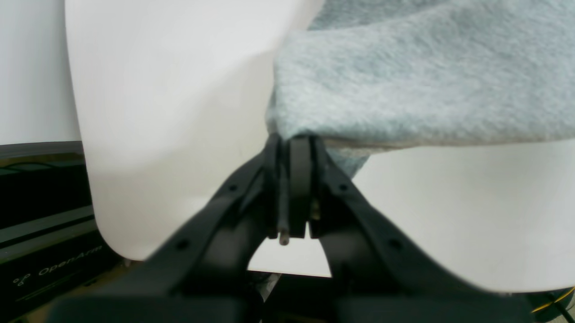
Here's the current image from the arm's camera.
Q1. Looking at this photo, is the point at x=151, y=192 farther from the camera than the point at x=23, y=150?
A1. no

Q2. Depth to the point at x=248, y=45, please. (Unit: inches) Roughly is fine.
A2. about 8 in

Q3. What's the distance to the point at x=472, y=37 from the camera position? (Unit: inches) Roughly is fine.
A3. about 5 in

